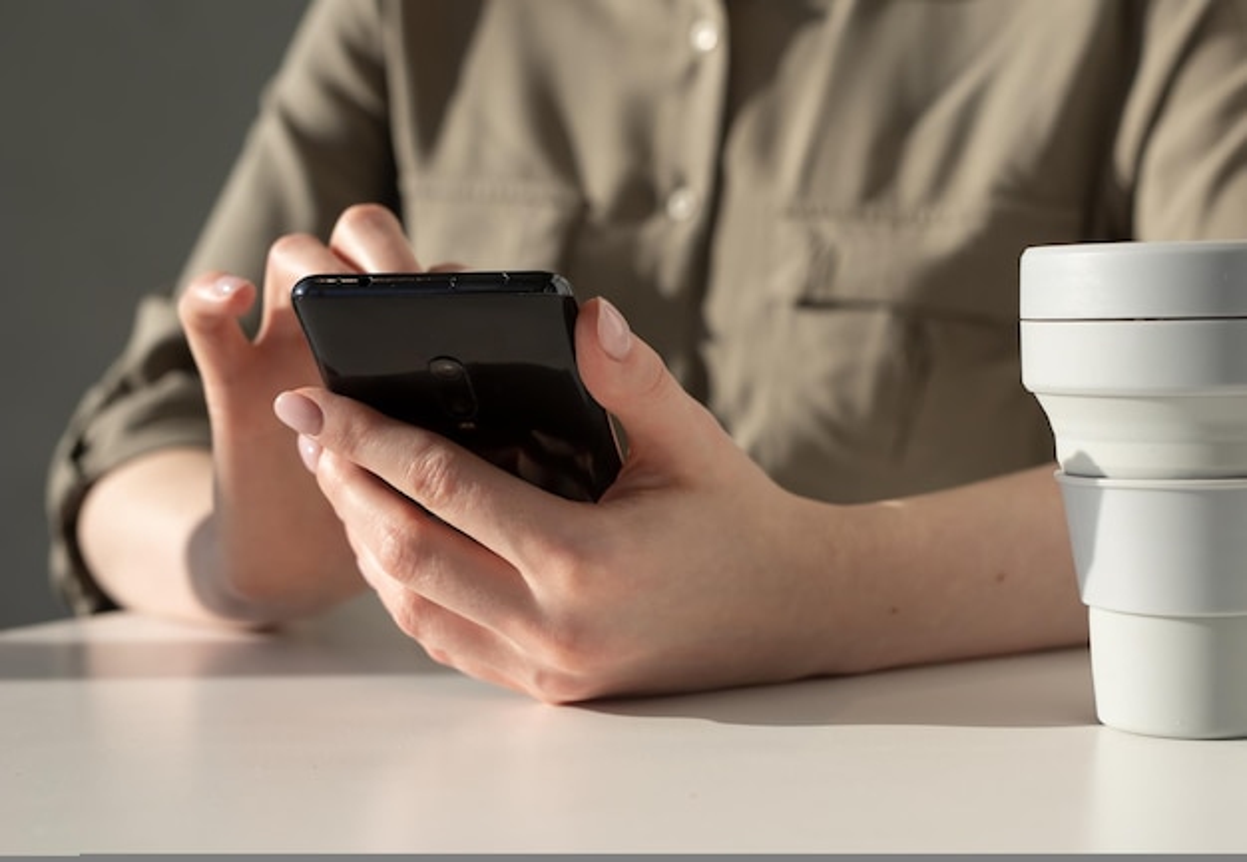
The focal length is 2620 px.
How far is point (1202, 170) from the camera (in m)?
0.97
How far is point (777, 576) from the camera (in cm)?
76.6
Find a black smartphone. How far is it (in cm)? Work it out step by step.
Pixel: (467, 367)
Endpoints: (299, 283), (618, 446)
Apparent size = sqrt((618 - 299)**2 + (446 - 283)**2) = 358 px
True size ~ 9.6 cm
Distance = focal length * true size / apparent size = 2620 * 9.6 / 358 = 70.3 cm
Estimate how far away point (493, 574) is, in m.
0.74
